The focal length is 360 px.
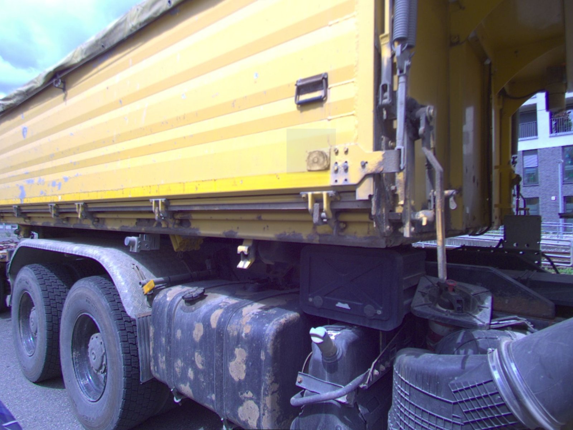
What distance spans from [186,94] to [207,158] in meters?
0.28

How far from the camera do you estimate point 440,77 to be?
1.28m

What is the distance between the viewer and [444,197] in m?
1.27

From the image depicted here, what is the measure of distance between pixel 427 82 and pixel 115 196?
6.43 ft

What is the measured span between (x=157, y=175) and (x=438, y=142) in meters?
1.38

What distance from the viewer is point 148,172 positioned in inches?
79.2

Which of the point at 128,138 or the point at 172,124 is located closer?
the point at 128,138

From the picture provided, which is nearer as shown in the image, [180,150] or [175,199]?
[175,199]

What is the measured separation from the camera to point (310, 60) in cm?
107

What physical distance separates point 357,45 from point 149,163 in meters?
1.35

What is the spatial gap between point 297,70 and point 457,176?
0.66 meters

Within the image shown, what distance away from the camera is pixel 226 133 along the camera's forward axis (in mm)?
1817

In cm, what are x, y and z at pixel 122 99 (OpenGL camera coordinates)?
(-78, 54, -165)

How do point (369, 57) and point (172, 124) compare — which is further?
point (172, 124)

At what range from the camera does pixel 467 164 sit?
4.08 feet

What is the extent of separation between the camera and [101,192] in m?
2.30

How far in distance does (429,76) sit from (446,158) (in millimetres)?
291

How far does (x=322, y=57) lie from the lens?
1206 mm

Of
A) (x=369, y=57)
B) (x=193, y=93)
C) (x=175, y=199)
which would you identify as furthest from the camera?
(x=175, y=199)

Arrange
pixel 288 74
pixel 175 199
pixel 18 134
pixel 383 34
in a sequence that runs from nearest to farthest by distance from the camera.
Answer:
pixel 383 34 → pixel 288 74 → pixel 175 199 → pixel 18 134

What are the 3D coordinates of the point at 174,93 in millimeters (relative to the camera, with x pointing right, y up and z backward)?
(-483, 509, -1511)

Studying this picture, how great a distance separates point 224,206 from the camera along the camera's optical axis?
150cm

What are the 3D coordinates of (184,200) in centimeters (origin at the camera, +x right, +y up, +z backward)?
(-46, 7, -156)
